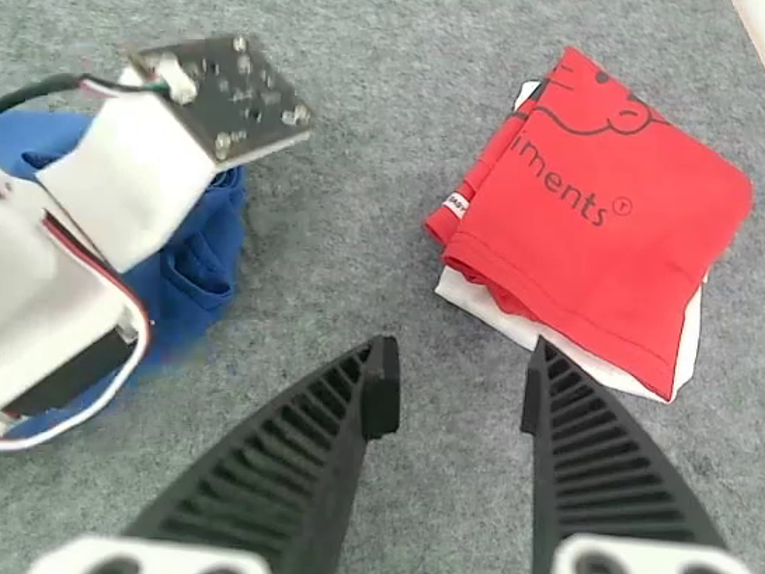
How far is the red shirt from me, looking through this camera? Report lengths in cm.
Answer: Looking through the camera, the red shirt is about 37.0 cm away.
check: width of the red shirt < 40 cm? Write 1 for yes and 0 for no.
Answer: 1
